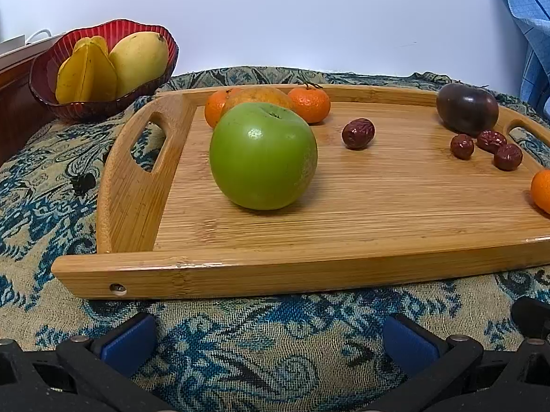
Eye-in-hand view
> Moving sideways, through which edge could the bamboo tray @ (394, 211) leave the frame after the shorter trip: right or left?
right
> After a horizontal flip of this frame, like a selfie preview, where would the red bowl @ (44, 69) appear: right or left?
right
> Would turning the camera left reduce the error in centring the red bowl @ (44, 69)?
yes
